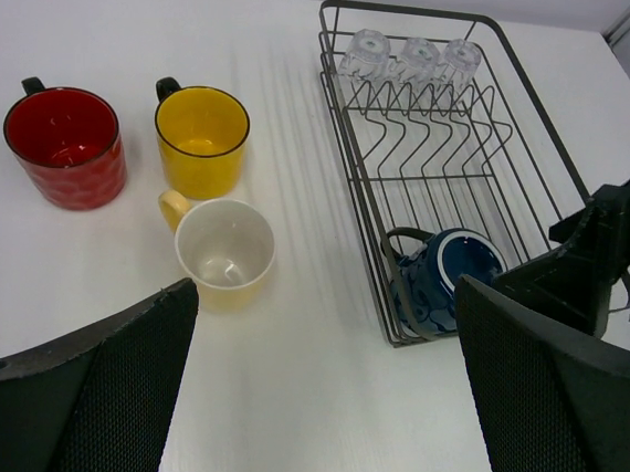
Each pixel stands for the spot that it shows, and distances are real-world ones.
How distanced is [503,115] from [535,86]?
11.3 cm

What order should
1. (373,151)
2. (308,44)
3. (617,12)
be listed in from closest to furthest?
1. (373,151)
2. (308,44)
3. (617,12)

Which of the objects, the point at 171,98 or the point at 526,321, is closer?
the point at 526,321

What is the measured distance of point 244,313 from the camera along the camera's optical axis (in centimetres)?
42.7

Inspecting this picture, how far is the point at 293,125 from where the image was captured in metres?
0.544

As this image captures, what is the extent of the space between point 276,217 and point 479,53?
0.343 meters

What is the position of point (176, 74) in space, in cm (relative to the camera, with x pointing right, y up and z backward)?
(-17.2, 20.1, -53.9)

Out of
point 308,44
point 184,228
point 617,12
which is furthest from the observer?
point 617,12

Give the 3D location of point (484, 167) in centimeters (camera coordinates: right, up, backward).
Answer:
(23.3, 9.4, -58.6)

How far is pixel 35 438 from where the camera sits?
0.070 metres

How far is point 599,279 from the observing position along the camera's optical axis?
23.3cm

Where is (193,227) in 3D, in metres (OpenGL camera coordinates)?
(-0.100, 0.007, -0.361)

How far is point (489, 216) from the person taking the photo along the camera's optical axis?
0.551 m

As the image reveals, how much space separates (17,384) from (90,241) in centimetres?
39.8

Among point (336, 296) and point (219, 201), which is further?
point (336, 296)

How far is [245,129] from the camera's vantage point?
0.426 m

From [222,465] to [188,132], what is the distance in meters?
0.328

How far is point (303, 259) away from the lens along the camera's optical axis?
1.533 feet

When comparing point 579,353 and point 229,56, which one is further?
point 229,56

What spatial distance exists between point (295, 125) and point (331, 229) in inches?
5.86

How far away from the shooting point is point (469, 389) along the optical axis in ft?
1.456

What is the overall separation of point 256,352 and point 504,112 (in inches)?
20.38

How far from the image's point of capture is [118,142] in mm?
397
